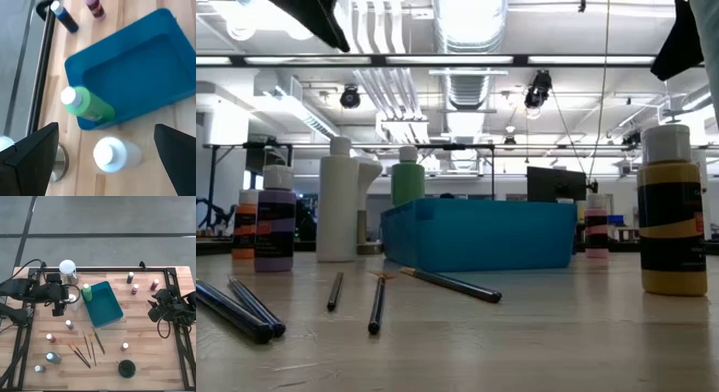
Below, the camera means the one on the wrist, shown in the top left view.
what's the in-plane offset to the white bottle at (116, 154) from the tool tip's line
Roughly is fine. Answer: 2 cm to the right / 10 cm down.
